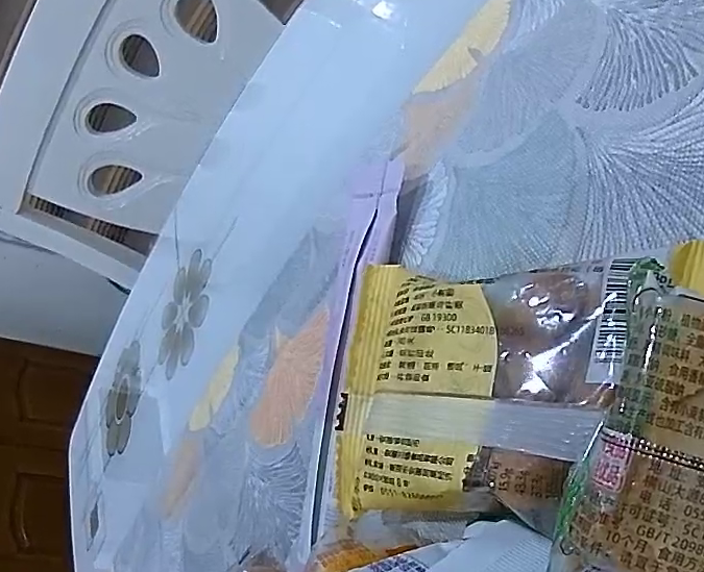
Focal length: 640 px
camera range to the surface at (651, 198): 0.135 m.
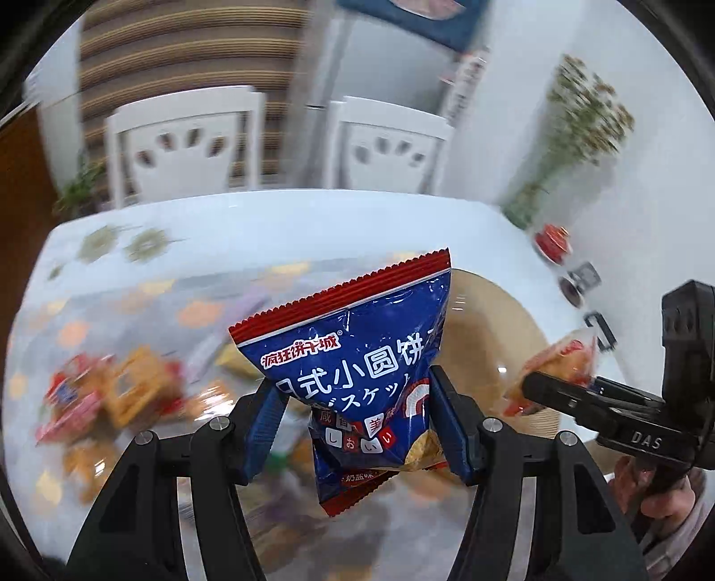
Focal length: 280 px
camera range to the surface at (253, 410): 0.081 m.
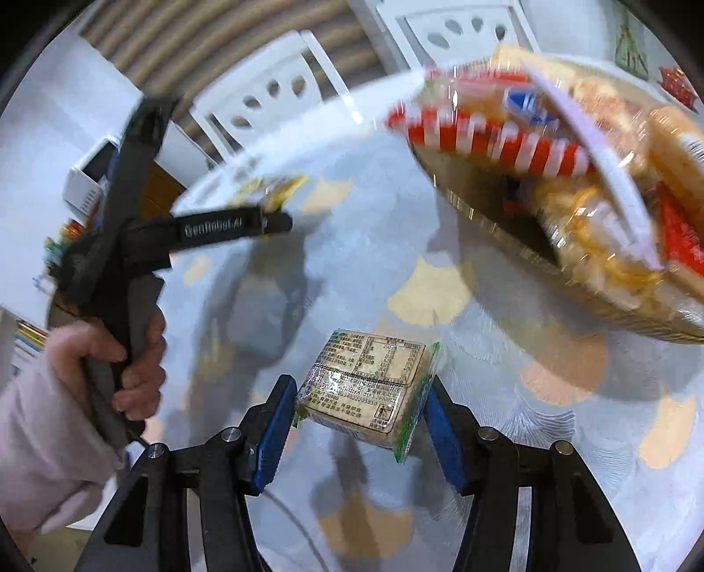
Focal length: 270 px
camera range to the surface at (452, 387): 0.124 m.
